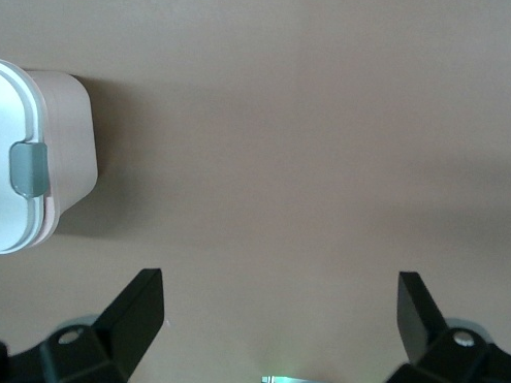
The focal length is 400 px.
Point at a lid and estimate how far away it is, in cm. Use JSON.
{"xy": [13, 177], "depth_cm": 46.3}
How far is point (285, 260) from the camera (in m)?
0.634
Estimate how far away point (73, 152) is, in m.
0.537
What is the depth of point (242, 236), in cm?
63.0
